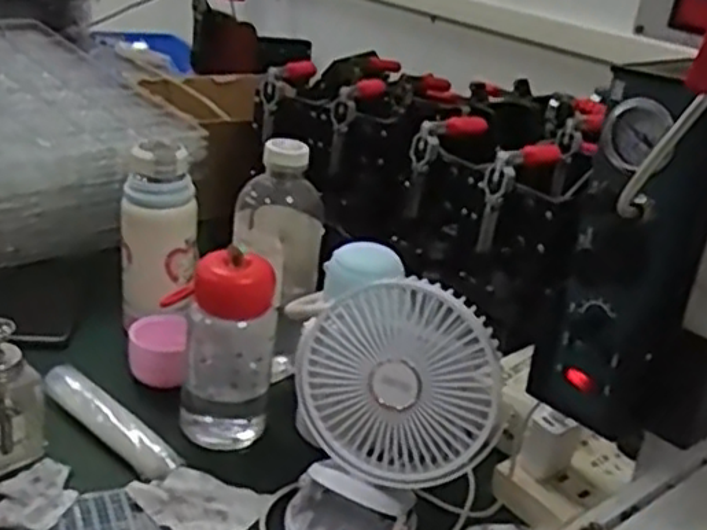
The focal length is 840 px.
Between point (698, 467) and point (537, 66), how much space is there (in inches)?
55.18

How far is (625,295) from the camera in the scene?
0.53 metres

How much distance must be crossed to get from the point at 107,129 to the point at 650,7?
69.7cm

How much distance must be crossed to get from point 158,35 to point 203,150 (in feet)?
3.83

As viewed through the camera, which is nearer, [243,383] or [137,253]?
[243,383]

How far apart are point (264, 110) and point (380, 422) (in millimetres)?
525

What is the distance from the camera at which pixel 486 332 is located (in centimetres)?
61.2

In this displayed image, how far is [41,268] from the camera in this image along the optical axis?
99.9 cm

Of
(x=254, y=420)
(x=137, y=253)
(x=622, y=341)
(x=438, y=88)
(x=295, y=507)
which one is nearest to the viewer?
(x=622, y=341)

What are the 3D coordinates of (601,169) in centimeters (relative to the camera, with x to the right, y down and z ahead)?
(16.0, -6.1, 53.8)

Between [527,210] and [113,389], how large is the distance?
45.3 centimetres

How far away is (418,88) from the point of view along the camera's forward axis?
113.4 centimetres

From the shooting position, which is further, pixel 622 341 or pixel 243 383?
pixel 243 383

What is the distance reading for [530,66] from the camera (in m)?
1.82

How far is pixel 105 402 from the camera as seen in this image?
2.438 ft

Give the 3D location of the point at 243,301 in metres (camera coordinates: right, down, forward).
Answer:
(-0.090, 0.030, 0.688)

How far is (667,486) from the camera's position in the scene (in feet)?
1.72

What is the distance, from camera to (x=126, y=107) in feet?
3.54

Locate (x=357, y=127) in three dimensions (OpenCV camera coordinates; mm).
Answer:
(5, -166, 1007)

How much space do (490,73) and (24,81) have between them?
1074 millimetres

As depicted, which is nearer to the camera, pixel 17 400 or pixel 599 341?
pixel 599 341

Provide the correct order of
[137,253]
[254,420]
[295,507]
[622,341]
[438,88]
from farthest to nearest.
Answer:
1. [438,88]
2. [137,253]
3. [254,420]
4. [295,507]
5. [622,341]

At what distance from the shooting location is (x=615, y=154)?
53.4cm
